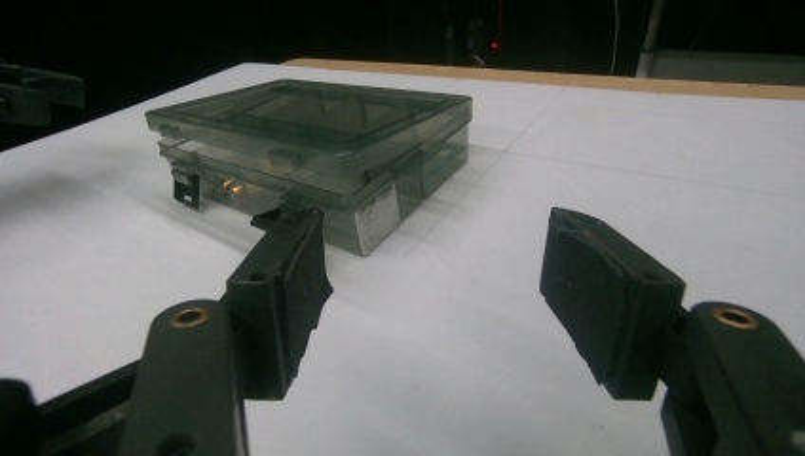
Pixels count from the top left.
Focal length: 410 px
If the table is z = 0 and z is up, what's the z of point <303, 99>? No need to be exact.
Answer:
4 centimeters.
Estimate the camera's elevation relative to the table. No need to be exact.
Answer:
15 centimeters.
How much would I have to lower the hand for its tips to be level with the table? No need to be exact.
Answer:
7 centimeters.
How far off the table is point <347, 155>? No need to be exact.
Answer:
6 centimeters.
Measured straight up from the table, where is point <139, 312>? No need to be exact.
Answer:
0 centimeters.
